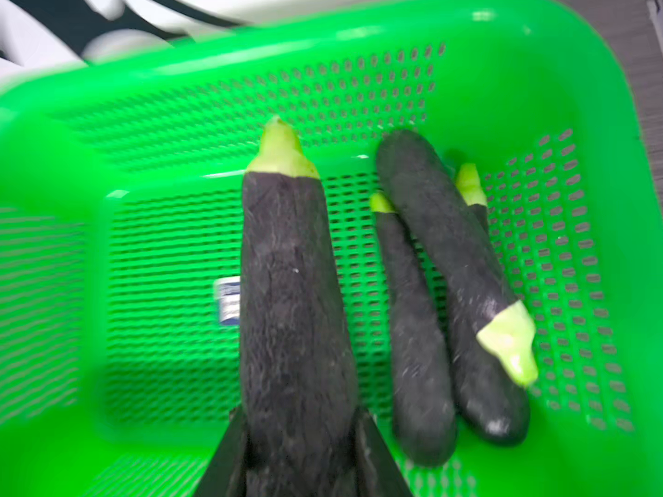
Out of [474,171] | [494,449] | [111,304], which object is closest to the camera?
[494,449]

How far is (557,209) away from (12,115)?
316 mm

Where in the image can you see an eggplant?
(290,290)

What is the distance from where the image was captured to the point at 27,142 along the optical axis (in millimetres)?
185

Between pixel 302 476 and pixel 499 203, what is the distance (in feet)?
0.645

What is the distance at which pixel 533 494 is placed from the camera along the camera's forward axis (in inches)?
6.66

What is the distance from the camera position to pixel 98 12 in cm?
24.2

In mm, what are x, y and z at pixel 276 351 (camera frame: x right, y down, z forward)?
(-14, 24, 79)

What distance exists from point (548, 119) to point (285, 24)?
14.5 cm

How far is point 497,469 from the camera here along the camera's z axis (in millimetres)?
185

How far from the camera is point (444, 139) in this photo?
0.750 ft

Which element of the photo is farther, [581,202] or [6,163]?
[6,163]

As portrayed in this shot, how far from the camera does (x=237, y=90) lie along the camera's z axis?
0.608 feet

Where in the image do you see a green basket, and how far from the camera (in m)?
[357,26], 0.162 m

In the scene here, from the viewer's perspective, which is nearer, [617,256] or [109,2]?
[617,256]

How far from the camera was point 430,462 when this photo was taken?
186 mm

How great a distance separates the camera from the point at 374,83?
0.191 meters

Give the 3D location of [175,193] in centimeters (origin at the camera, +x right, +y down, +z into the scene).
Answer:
(-13.5, -4.4, 25.6)

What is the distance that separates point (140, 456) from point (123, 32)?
33.0 centimetres
